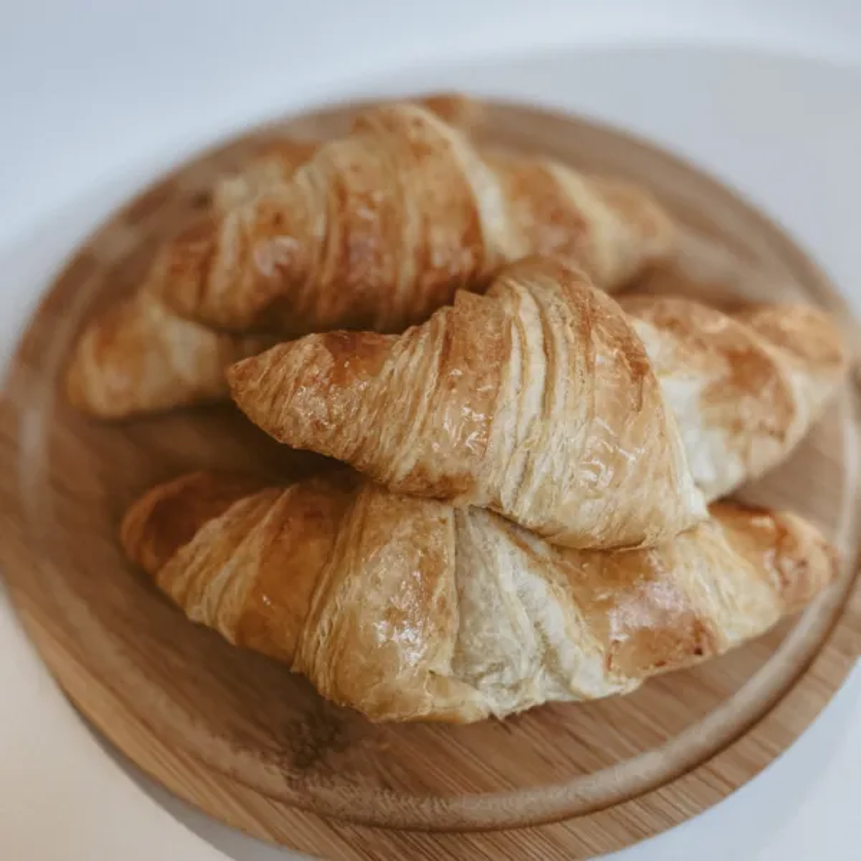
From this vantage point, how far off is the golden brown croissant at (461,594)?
26.8 centimetres

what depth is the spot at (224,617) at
27.6 centimetres

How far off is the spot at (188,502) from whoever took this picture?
29.0 centimetres

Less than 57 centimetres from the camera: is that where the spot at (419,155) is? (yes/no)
yes

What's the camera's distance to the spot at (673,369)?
28.2 centimetres

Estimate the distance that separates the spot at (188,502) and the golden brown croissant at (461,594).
6.6 centimetres

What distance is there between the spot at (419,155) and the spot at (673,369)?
7.4 centimetres

